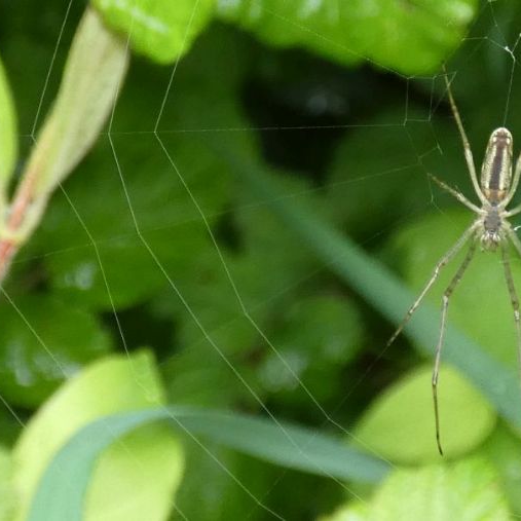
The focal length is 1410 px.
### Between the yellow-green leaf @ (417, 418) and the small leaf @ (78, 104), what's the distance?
Roughly 2.2 inches in a straight line.

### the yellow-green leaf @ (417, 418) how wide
0.4 inches or so.

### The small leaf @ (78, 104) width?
About 0.2 inches across.

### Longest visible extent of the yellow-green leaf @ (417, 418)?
Approximately 0.7 inches.

